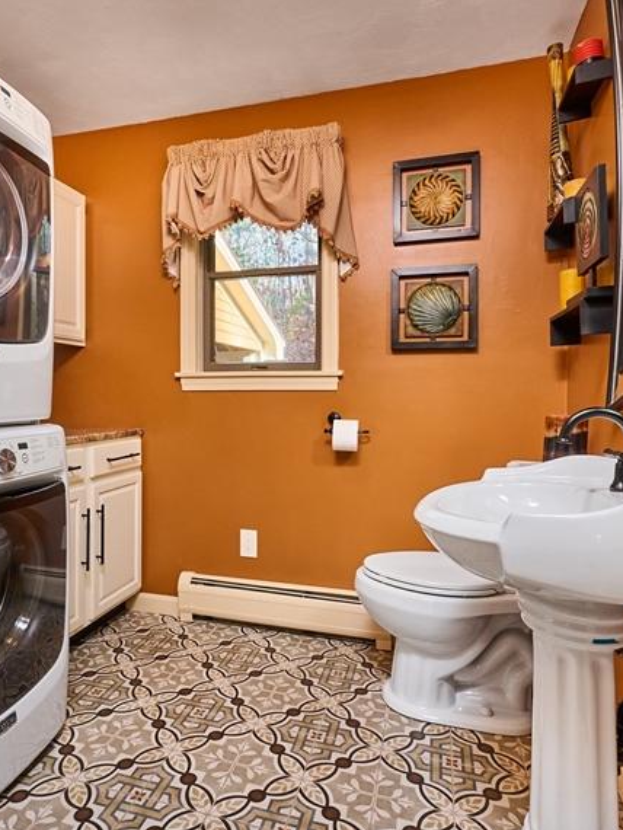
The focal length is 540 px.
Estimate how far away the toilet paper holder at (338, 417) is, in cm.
234.0
